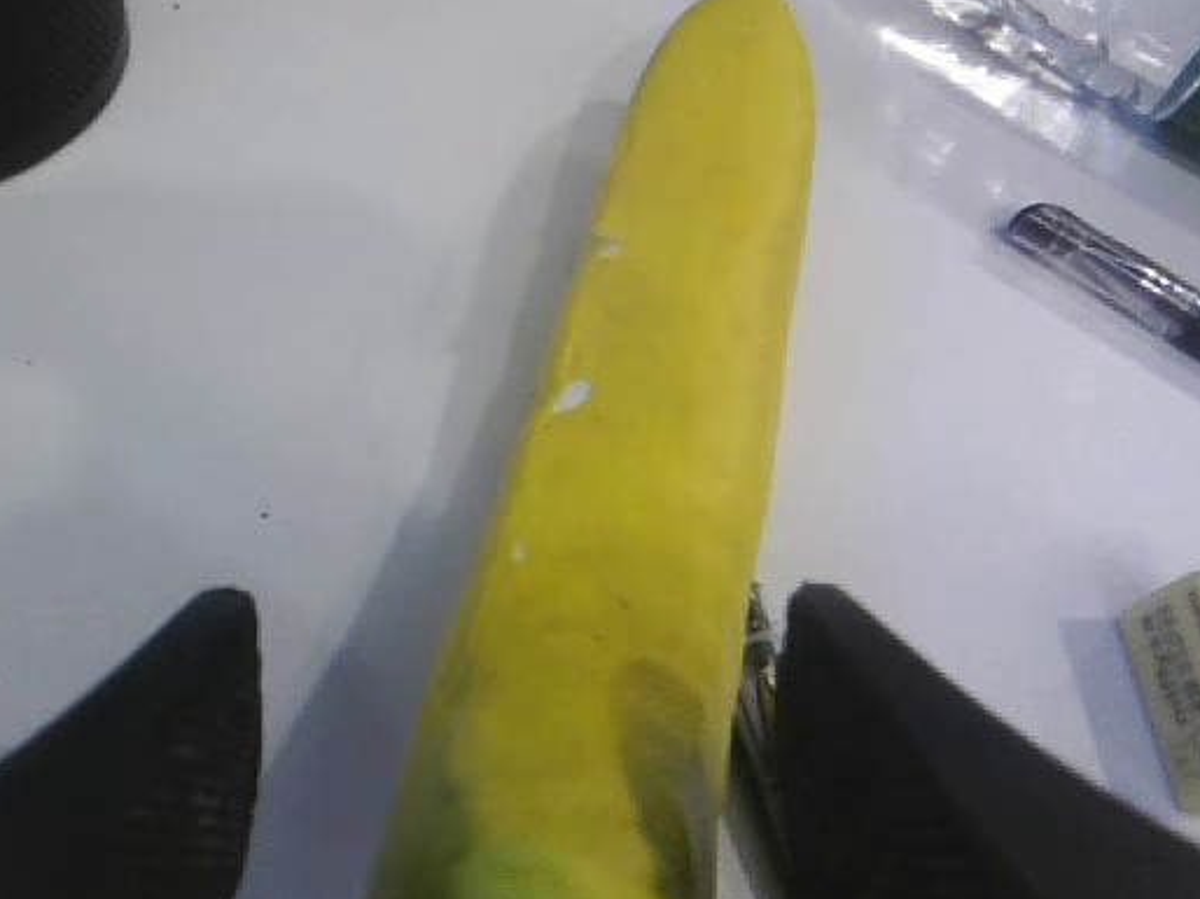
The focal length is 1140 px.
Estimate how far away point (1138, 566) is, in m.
0.201
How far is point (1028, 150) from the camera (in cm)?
25.3
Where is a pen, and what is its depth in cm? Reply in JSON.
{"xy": [1159, 300], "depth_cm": 22.8}
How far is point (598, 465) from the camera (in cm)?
15.5
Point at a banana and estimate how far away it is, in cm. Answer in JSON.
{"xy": [561, 690], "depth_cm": 12.5}
